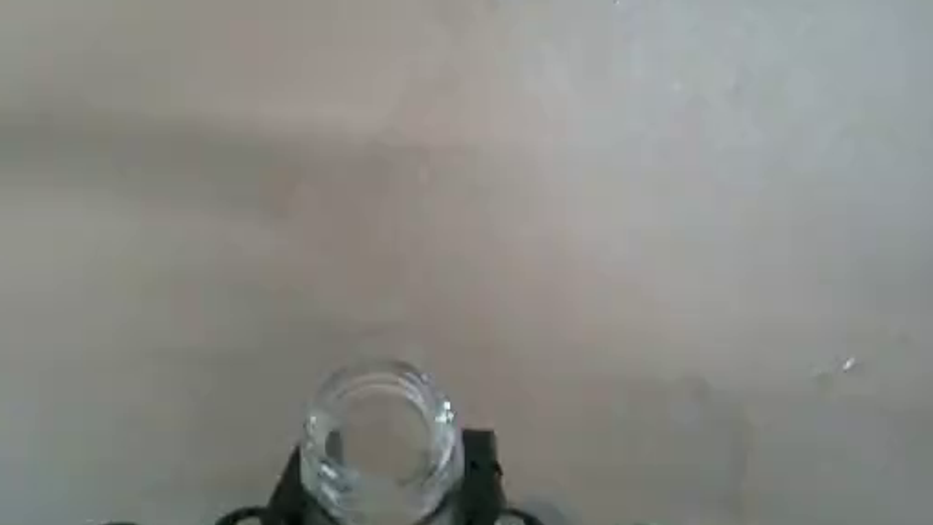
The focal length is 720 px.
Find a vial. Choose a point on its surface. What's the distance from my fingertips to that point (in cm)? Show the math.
Where the fingertips would meet: at (400, 467), depth: about 15.6 cm
Vial: at (381, 441), depth: about 13.2 cm
Forward = object depth - fingertip depth = 13.2 - 15.6 = -2.4 cm
Right of the fingertips: about -0.2 cm
Down from the fingertips: about -1.3 cm
Straight-line distance = sqrt(forward^2 + right^2 + down^2) = sqrt((-2.4)^2 + (-0.2)^2 + (-1.3)^2) = 2.7 cm
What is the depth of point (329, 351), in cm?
26.6
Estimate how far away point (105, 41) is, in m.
0.334
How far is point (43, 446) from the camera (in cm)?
25.5
